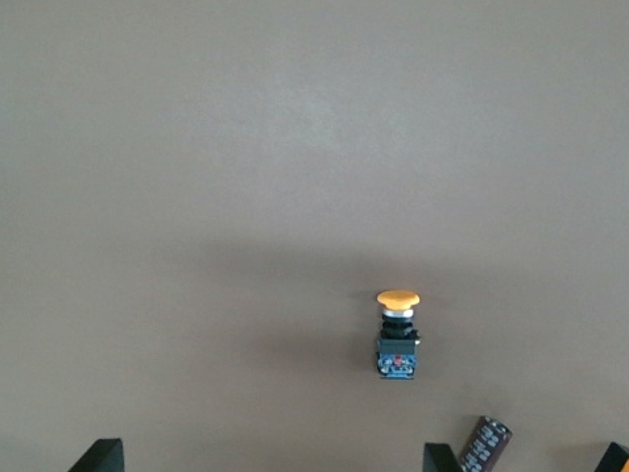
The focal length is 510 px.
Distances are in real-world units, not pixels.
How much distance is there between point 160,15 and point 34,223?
0.234m

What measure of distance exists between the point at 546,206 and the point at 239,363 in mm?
333

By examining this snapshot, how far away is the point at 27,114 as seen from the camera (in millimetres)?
492

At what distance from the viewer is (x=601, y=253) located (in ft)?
1.573

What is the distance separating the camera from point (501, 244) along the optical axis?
0.483 metres

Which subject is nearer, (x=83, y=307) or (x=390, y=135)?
(x=390, y=135)

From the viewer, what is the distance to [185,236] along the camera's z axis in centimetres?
49.7

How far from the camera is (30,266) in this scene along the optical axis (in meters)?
0.508

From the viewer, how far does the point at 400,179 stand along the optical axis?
48.2cm

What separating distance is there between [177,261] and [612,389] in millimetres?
447

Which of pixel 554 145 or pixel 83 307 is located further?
pixel 83 307

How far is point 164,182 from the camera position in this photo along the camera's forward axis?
493 millimetres

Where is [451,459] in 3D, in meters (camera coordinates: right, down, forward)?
(0.036, 0.059, 0.131)

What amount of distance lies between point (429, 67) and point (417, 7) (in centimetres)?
5.3

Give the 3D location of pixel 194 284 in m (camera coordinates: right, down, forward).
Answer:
(-0.118, 0.048, 0.502)

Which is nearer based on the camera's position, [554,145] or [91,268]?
[554,145]

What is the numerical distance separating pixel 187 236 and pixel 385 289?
19.9 cm

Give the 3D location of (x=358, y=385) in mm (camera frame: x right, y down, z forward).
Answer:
(44, 150, 504)

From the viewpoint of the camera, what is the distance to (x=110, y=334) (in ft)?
1.677

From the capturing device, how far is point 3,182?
0.500m

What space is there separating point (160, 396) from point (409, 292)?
27.5cm
